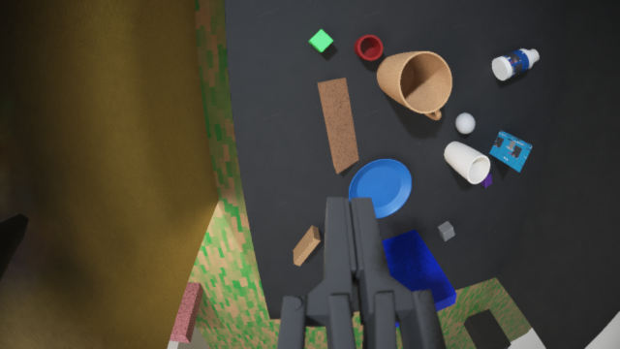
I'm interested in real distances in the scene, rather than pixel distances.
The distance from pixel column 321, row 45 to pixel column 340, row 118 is 13.0 cm.
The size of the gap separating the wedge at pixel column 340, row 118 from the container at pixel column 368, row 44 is 4.4 cm.
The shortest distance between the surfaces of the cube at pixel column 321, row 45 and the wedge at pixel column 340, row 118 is 5.2 cm.
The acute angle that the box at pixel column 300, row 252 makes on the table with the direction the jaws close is 59°.
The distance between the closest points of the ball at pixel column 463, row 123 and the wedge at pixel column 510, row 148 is 11.2 cm.
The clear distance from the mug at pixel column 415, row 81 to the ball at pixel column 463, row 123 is 9.0 cm.
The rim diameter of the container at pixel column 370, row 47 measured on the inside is 3.5 cm.
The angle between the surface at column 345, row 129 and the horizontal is 38°.
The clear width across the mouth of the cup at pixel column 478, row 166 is 5.3 cm.
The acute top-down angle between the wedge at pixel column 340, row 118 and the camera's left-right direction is 78°.
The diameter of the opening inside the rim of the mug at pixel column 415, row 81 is 8.6 cm.
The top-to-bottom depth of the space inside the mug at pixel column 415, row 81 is 11.1 cm.
